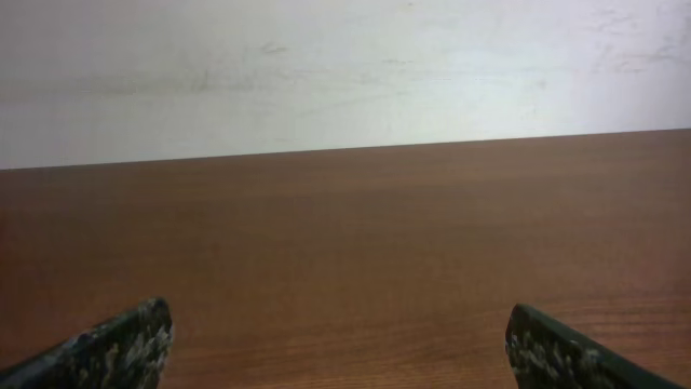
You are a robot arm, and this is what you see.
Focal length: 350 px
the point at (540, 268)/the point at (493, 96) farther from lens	the point at (493, 96)
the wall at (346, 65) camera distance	573 mm
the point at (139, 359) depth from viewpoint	79 mm
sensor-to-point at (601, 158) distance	563 mm
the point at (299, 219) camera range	443 mm
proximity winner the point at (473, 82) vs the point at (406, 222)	the point at (406, 222)
